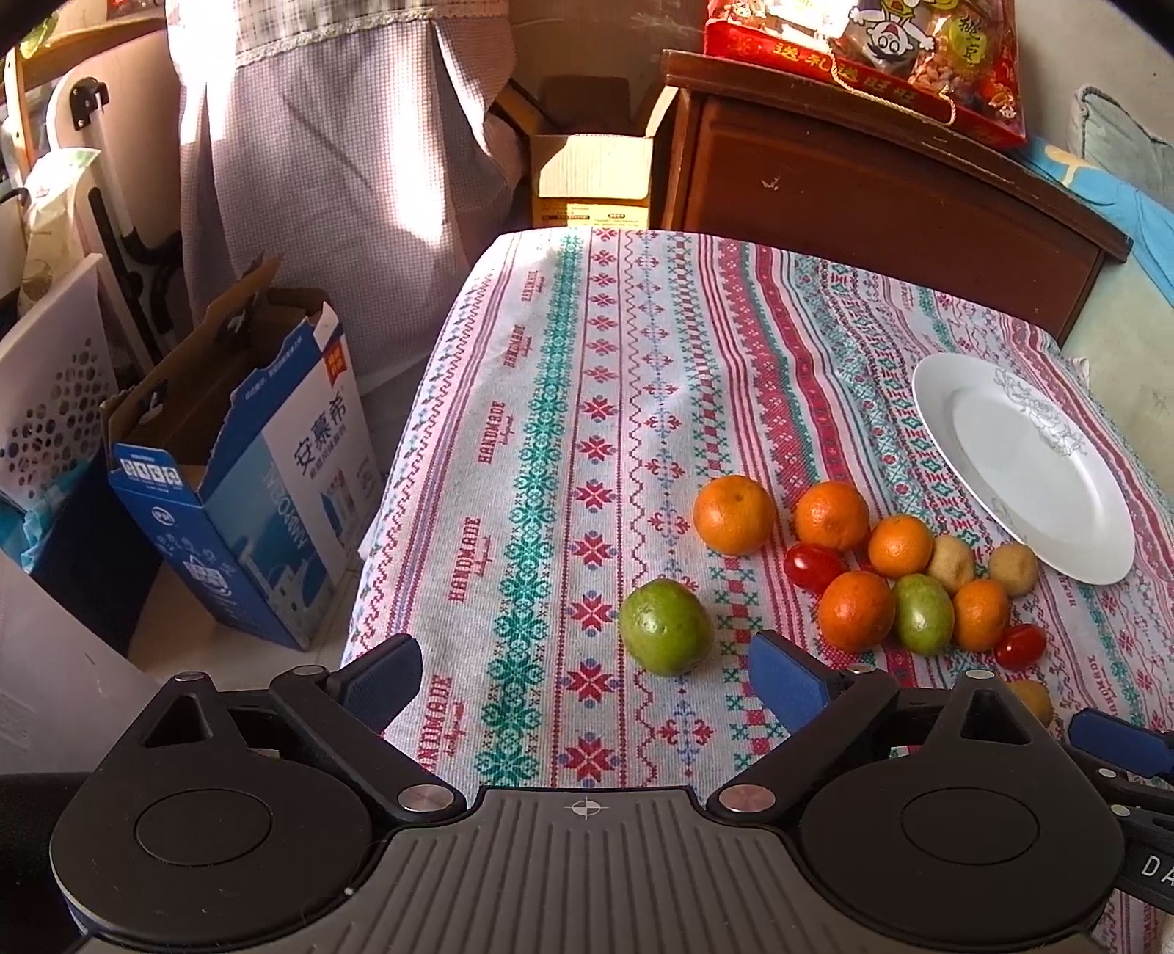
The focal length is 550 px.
To fit around the green fruit @ (666, 627), the fingers should spread 28 millimetres.
Of the white plate @ (1017, 452) and the blue carton @ (242, 459), the camera is closer to the white plate.
The distance from the camera to the green fruit @ (666, 627) is 170 millimetres.
